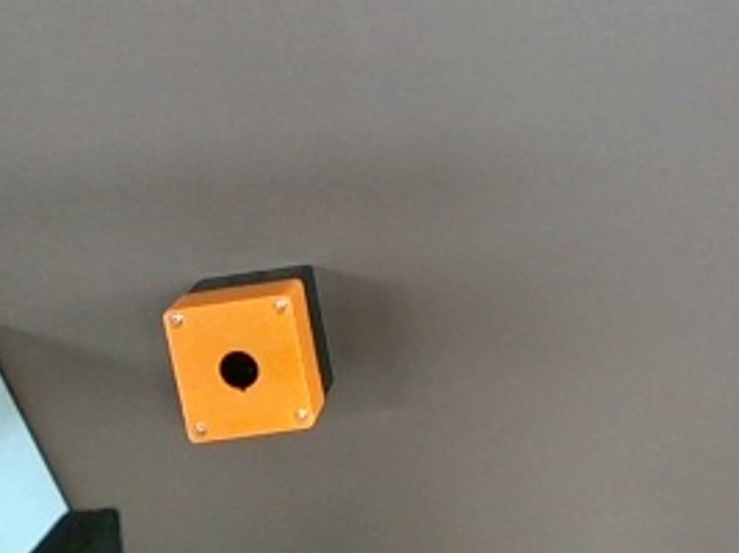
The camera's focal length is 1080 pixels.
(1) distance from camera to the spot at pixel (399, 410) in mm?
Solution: About 682mm.
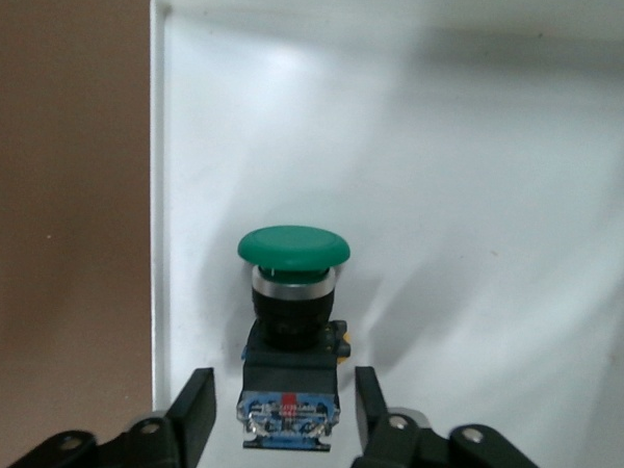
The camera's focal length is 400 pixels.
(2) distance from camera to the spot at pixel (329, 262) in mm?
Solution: About 151mm.
